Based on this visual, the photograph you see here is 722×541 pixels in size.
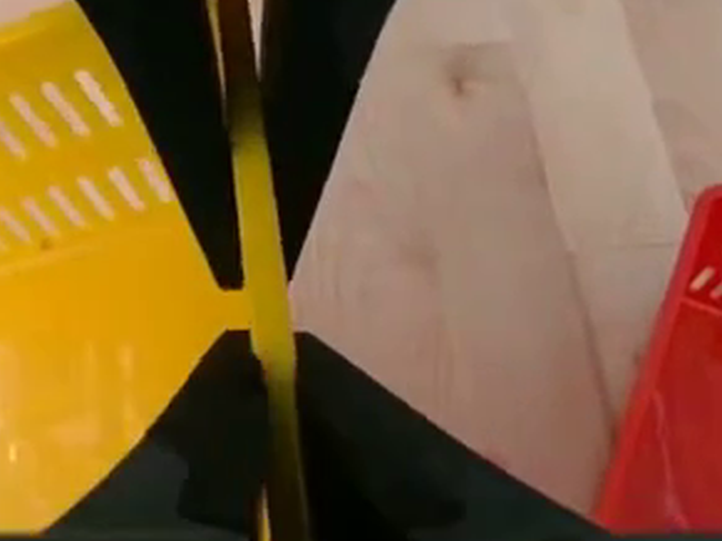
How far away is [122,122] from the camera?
0.15m

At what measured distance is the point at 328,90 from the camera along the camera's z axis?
0.330ft

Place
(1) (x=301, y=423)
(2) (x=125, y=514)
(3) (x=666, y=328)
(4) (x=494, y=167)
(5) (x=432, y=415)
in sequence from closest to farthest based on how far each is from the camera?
(2) (x=125, y=514) → (1) (x=301, y=423) → (3) (x=666, y=328) → (5) (x=432, y=415) → (4) (x=494, y=167)

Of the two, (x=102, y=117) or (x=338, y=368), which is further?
(x=102, y=117)

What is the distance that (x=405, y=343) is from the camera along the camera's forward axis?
298 mm

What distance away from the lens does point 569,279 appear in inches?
12.30

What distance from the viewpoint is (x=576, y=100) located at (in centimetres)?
34.1

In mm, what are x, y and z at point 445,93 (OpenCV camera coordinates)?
(33, -73, 339)

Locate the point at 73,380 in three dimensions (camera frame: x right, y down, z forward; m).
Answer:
(-0.059, 0.023, 0.159)

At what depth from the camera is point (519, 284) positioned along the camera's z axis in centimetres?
31.0

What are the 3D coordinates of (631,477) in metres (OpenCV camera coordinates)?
(0.085, 0.067, 0.285)

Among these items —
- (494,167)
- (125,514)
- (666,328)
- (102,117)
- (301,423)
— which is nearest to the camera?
(125,514)

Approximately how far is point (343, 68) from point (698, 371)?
0.24 meters

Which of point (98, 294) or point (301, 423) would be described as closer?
point (301, 423)

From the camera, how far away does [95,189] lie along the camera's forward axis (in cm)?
16.0

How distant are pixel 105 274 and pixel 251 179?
77mm

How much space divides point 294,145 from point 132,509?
0.06m

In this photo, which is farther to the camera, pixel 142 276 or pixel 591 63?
pixel 591 63

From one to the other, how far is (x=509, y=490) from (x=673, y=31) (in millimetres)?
330

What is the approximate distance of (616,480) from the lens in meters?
0.23

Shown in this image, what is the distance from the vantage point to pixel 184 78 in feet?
0.32

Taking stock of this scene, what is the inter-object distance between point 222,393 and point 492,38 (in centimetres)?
29.5

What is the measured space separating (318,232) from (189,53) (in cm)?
21.9
